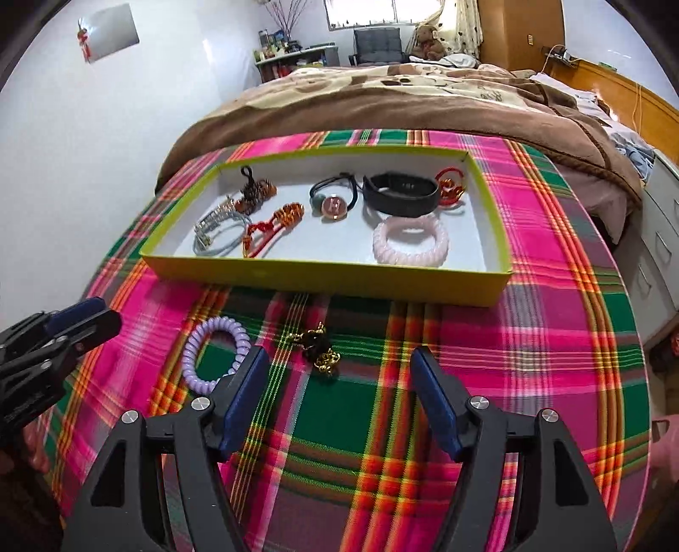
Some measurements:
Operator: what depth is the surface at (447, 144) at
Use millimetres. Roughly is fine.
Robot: 277 millimetres.
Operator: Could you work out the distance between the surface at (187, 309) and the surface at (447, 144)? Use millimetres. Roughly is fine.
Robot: 339 millimetres.
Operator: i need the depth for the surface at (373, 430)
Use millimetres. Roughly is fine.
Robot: 112 millimetres.
